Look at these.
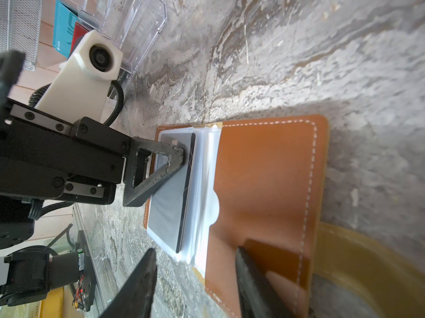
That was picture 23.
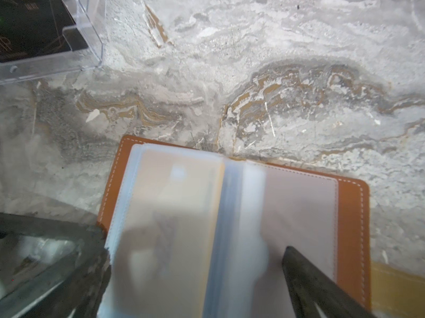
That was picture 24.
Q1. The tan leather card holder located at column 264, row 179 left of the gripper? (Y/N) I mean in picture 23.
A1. N

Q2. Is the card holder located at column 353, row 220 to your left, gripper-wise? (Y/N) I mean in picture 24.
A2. N

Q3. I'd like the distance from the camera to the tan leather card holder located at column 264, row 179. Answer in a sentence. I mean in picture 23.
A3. The tan leather card holder located at column 264, row 179 sits about 9 cm away.

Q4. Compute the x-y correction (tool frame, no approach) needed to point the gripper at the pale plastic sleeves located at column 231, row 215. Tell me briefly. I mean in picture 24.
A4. Approximately 2 cm right and 1 cm up.

